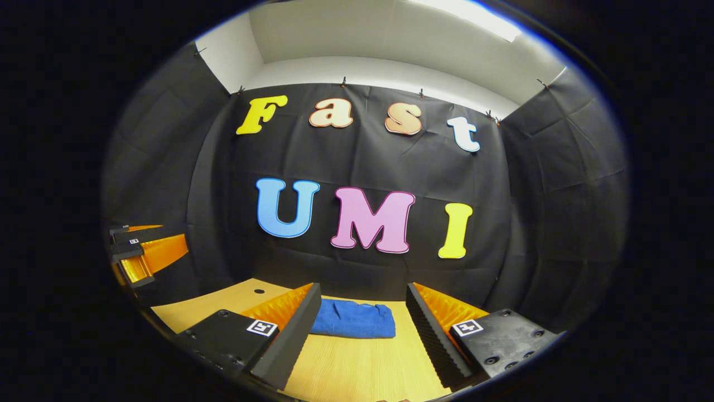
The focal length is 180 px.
**Question:** Depth reading at the surface at 471,101 (centimeters)? Just the number.
**Answer:** 95.0

**Question:** Depth reading at the surface at 440,171 (centimeters)? Just the number.
**Answer:** 81.4

**Question:** Depth reading at the surface at 291,97 (centimeters)? Just the number.
**Answer:** 82.2

**Question:** Depth reading at the surface at 384,204 (centimeters)? Just the number.
**Answer:** 78.4

**Question:** Depth reading at the surface at 328,186 (centimeters)? Just the number.
**Answer:** 79.5

**Question:** Depth reading at the surface at 442,149 (centimeters)? Just the number.
**Answer:** 83.0

